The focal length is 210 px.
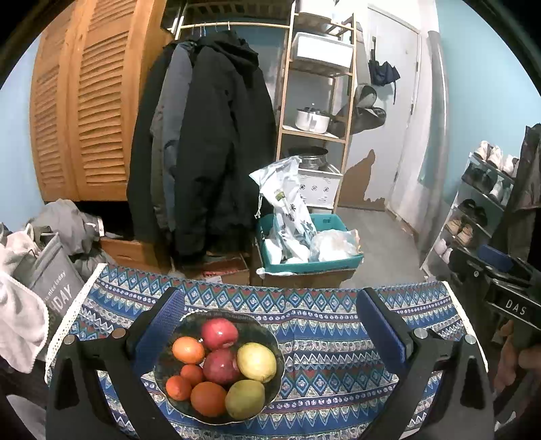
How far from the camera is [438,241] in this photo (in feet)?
3.31

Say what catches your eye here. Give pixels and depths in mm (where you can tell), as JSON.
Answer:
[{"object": "blue patterned tablecloth", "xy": [324, 352], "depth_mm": 361}, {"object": "grey bag", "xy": [57, 284]}, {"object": "dark bowl", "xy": [271, 342], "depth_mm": 352}, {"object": "wooden shelf rack", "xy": [314, 101], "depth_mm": 931}]

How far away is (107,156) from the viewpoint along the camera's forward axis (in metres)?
0.56

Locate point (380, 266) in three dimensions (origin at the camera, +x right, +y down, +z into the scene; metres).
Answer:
(0.720, 0.248, 1.185)

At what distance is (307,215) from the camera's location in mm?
800

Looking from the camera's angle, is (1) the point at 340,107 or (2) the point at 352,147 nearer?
(1) the point at 340,107

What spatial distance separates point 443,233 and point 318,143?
0.98 m

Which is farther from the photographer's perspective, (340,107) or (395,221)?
(395,221)

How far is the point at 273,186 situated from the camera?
607 millimetres

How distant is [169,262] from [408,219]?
1.95 m

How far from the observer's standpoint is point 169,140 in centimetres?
50.5

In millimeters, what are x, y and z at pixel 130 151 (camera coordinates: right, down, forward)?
(-481, -267, 564)

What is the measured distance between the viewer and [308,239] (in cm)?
70.3

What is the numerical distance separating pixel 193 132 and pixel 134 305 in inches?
18.89

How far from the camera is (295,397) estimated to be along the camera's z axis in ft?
0.90

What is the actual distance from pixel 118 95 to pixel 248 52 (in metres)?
0.47

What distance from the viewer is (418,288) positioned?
1.681 ft

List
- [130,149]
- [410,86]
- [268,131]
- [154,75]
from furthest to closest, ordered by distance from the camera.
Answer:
1. [410,86]
2. [268,131]
3. [130,149]
4. [154,75]
